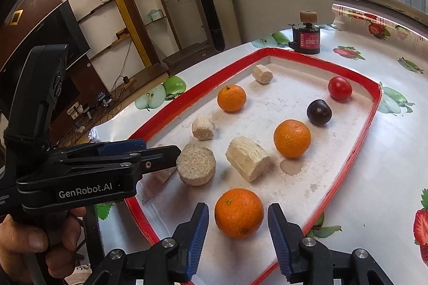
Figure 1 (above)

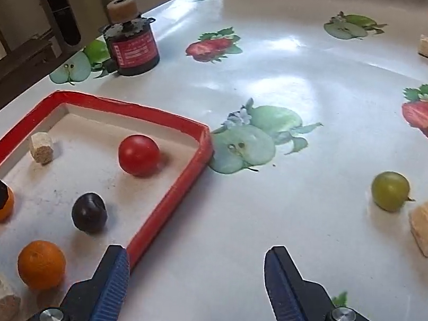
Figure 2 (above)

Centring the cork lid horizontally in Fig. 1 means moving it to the left.
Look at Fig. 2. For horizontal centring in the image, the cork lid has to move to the right.
